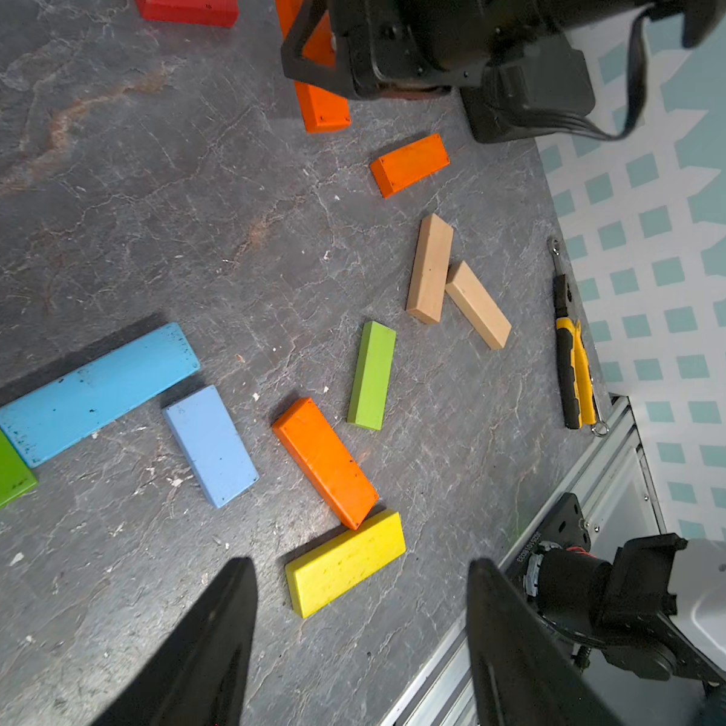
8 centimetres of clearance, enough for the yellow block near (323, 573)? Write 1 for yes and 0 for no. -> 1
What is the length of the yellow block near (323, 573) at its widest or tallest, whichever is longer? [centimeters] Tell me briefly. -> 9 centimetres.
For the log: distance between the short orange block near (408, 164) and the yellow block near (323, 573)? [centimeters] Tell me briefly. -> Somewhere around 30 centimetres.
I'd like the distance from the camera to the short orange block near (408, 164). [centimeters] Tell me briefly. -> Maybe 35 centimetres.
